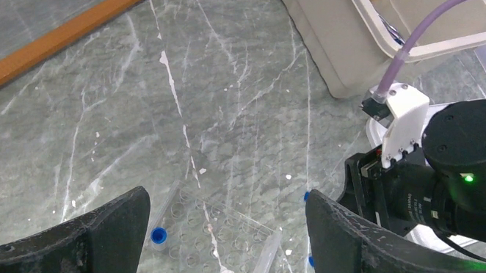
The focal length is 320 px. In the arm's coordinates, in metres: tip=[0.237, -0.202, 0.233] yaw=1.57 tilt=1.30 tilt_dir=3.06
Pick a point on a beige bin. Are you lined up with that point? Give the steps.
Beige bin: pixel (352, 46)
Going straight down, the gripper lands at: (176, 248)
Offset right in the image ≈ 0.191 m
Offset up in the image ≈ 0.248 m
Image right, in the arm's axes = (cos(yaw), sin(yaw)) = (cos(1.57), sin(1.57)) = (0.001, 1.000)
Image up, in the arm's axes = (-sin(yaw), cos(yaw)) = (-1.000, 0.001)
Move = offset right × image right + offset up × image up = 0.191 × (0.001, 1.000) + 0.248 × (-1.000, 0.001) = (-0.248, 0.191) m
Target = tip + move = (0.237, -0.202) + (-0.248, 0.191) = (-0.011, -0.011) m
Distance to move = √((-0.248)² + 0.191²) = 0.313 m
Lined up (within 0.02 m)? 0.313 ≥ 0.02, so no
